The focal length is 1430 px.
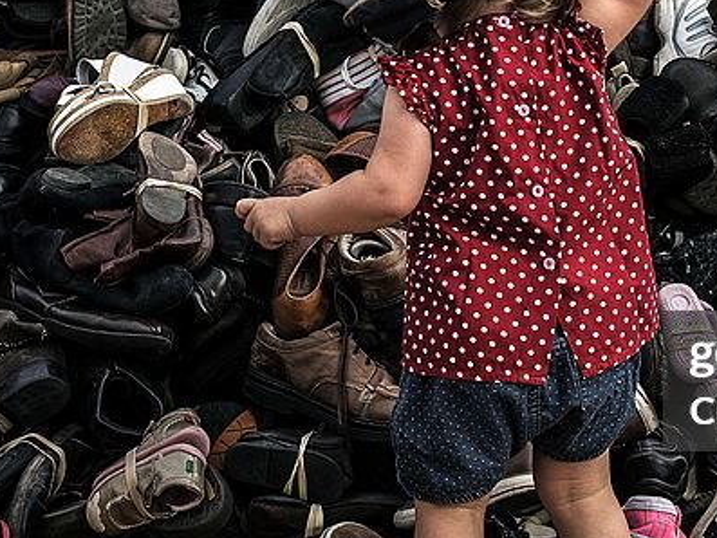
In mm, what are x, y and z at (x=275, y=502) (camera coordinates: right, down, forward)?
(-156, 447, 2811)

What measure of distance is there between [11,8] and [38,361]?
1.21 meters

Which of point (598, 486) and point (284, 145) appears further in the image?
point (284, 145)

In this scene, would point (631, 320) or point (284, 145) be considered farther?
point (284, 145)

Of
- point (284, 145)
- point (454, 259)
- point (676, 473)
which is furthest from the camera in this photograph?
point (284, 145)

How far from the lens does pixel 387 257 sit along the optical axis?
2.94 metres

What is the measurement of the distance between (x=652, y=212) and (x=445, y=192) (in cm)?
124

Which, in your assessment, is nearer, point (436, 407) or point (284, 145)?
point (436, 407)

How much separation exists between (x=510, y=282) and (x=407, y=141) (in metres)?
0.27

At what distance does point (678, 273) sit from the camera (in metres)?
3.08

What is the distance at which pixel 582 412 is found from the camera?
2.23 meters

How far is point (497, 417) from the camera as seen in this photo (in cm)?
220

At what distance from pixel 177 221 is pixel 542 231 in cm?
104

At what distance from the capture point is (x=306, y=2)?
3612 millimetres

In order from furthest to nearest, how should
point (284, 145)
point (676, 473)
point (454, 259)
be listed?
1. point (284, 145)
2. point (676, 473)
3. point (454, 259)

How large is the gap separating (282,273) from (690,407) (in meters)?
0.89

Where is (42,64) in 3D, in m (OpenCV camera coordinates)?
(-0.80, -0.52, 3.69)

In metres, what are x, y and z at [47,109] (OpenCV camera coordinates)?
(-0.74, -0.38, 3.47)

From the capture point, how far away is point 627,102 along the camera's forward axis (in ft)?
10.7

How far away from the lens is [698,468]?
2.91 m

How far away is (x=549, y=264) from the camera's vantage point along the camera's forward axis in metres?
2.18

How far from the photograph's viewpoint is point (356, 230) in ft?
7.03

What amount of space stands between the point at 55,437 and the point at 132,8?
1.19 metres
